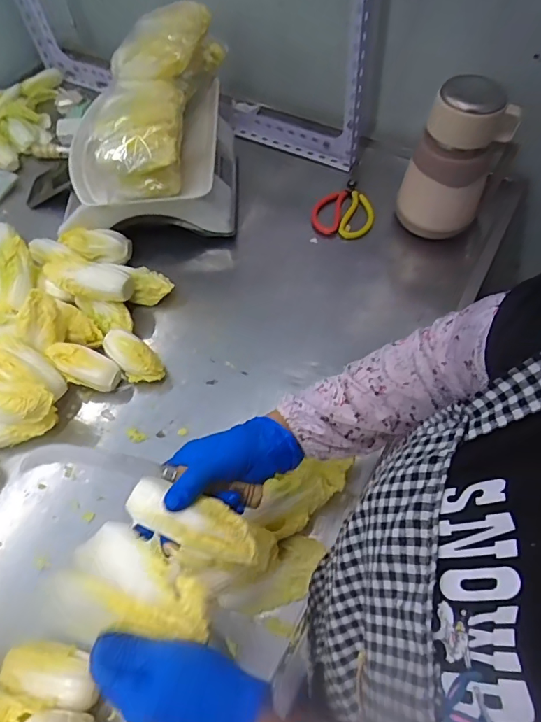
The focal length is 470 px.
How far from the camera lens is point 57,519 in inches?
23.09

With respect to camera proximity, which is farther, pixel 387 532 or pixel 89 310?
pixel 89 310

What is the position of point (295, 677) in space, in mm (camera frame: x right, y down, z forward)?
(25, 315, 464)

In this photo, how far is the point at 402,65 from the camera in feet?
2.389

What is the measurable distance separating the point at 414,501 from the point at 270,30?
3.493 ft

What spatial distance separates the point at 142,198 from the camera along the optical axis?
0.674 metres

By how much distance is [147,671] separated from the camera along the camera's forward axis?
33.7 centimetres

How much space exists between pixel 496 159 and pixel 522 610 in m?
0.643

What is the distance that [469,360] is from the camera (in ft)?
1.185

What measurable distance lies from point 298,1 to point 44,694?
1.099 meters

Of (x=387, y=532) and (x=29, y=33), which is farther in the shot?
(x=29, y=33)

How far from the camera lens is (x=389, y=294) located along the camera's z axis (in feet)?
2.376

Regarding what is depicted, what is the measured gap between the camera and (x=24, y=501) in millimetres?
596

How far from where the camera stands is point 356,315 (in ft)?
2.340

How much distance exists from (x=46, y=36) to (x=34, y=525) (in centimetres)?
108.3

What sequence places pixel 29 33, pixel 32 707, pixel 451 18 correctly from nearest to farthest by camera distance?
pixel 32 707 < pixel 451 18 < pixel 29 33

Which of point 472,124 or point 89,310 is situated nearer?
point 472,124

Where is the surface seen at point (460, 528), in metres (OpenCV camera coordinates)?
(0.099, 0.087, 0.243)

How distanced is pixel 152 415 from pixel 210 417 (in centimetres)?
8.0

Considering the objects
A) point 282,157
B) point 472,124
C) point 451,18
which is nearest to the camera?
point 472,124

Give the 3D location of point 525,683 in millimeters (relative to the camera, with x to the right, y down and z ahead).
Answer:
(103, 131, 189)

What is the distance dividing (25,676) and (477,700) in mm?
451

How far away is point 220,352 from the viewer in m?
0.692
